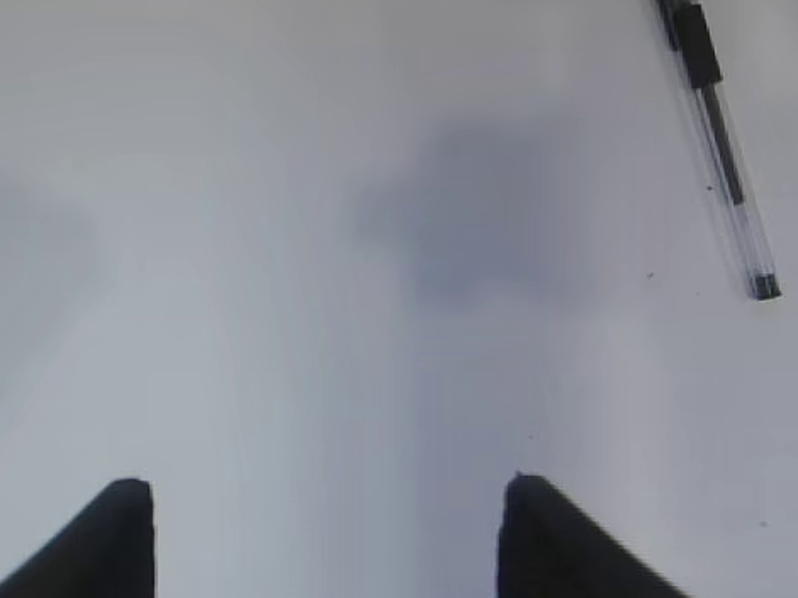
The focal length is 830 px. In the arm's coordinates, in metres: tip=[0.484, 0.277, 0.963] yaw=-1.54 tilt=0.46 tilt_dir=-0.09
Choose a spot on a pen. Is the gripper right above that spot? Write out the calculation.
Pen: at (678, 4)
Going straight down, the gripper lands at: (290, 446)
Offset right in the picture ≈ 0.142 m
Offset up in the picture ≈ 0.166 m
Picture right, in the arm's axes = (cos(yaw), sin(yaw)) = (cos(-1.54), sin(-1.54)) = (0.031, -1.000)
Picture up, in the arm's axes = (-sin(yaw), cos(yaw)) = (1.000, 0.031)
Move = offset right · picture right + offset up · picture up = 0.142 · (0.031, -1.000) + 0.166 · (1.000, 0.031) = (0.170, -0.137) m
New position = tip + move = (0.484, 0.277) + (0.170, -0.137) = (0.654, 0.140) m
Length of the move = √(0.170² + (-0.137)²) = 0.218 m
Lined up (within 0.02 m)? 0.218 ≥ 0.02, so no
